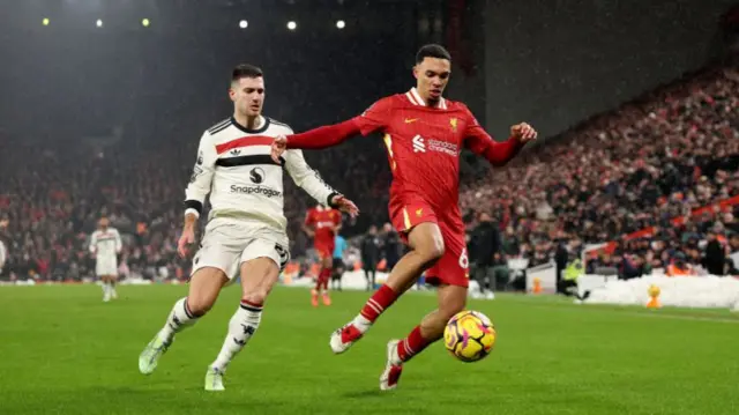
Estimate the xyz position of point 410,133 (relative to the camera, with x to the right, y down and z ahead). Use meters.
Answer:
(0.30, -0.54, 8.22)

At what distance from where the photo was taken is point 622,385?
28.6ft

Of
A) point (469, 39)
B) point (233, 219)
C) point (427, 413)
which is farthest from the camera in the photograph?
point (469, 39)

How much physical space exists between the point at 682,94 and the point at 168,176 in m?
24.3

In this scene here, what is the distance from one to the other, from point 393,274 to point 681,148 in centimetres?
2921

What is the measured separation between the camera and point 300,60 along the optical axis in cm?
4941

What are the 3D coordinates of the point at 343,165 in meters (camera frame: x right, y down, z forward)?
(-1.21, -1.93, 52.66)

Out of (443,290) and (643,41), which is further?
(643,41)

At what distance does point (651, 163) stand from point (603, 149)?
5044mm

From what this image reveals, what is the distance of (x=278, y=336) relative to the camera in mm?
14516

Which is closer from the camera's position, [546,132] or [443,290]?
[443,290]

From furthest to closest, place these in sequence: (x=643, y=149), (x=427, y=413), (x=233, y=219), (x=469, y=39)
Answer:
(x=469, y=39) > (x=643, y=149) > (x=233, y=219) > (x=427, y=413)

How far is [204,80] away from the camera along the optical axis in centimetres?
5194

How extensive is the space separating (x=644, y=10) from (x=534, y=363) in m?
34.5

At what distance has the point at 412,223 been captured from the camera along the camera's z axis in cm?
796

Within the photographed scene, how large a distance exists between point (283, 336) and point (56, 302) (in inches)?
494

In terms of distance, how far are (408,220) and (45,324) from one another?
10.7m

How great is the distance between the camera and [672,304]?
2328 cm

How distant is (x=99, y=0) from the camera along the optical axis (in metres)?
45.4

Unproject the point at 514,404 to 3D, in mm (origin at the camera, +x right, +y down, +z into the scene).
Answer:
(960, 1300, 7512)

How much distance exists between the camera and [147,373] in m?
8.75

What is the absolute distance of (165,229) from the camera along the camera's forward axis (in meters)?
52.2

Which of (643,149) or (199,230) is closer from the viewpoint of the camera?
(643,149)
